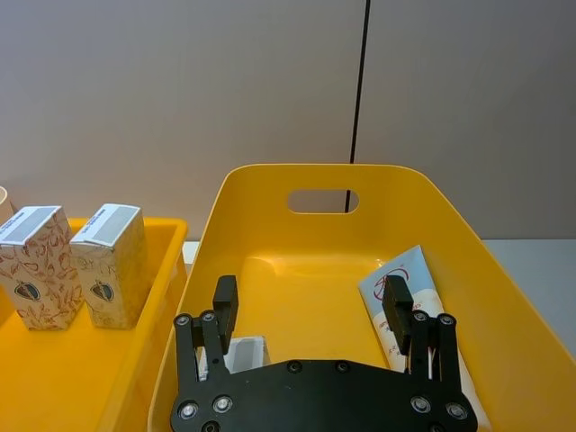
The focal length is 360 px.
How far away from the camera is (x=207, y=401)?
0.109m

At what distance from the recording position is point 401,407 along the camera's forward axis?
10.6 cm

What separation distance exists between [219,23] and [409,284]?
0.300m

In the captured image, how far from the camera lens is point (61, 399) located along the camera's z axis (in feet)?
0.889

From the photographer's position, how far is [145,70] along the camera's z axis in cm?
35.0

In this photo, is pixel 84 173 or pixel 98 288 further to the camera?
pixel 84 173

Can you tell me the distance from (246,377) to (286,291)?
0.885 ft

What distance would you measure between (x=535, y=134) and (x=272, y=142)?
29.3 centimetres

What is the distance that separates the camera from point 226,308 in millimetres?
154

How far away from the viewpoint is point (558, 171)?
41.2 cm

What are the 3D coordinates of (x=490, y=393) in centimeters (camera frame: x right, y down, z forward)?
(13.3, 11.7, 23.0)

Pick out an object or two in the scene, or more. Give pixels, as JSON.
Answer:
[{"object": "white carton", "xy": [245, 353]}]

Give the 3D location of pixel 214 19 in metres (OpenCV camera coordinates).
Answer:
(-0.070, -0.184, 0.328)

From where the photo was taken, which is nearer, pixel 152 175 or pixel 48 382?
pixel 48 382

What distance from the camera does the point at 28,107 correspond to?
1.206 ft

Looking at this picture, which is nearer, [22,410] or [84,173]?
[22,410]

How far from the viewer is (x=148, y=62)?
34.7 centimetres

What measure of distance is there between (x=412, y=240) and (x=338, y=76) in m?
0.186
